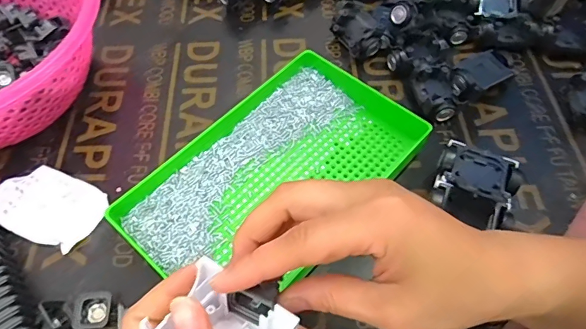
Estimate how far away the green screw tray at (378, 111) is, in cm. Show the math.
Opposite edges: (157, 274), (383, 94)
Physical size ≈ 24.9 cm
Apparent size = √((383 − 157)² + (274 − 94)²) = 289 px
Focal length ≈ 430 px
Depth = focal length × physical size ÷ apparent size = 430 × 24.9 ÷ 289 = 37.0 cm
